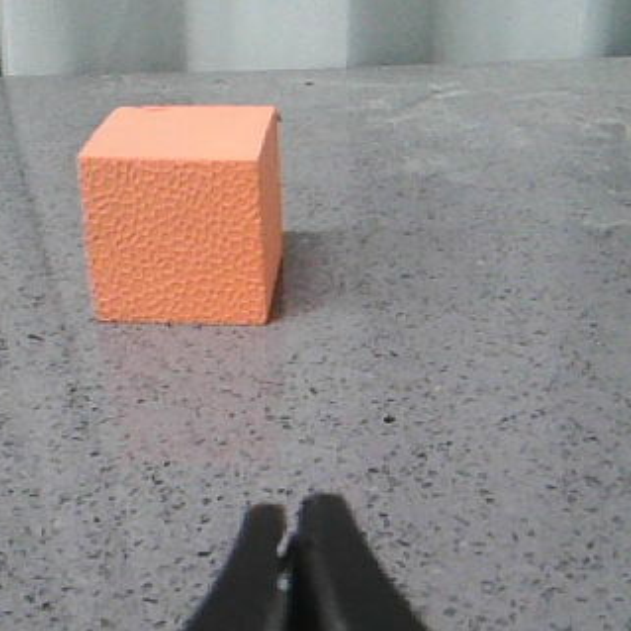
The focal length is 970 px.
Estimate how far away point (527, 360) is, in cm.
30.7
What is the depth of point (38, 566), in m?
0.230
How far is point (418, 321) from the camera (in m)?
0.331
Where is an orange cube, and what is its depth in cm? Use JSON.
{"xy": [180, 214], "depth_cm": 31.4}
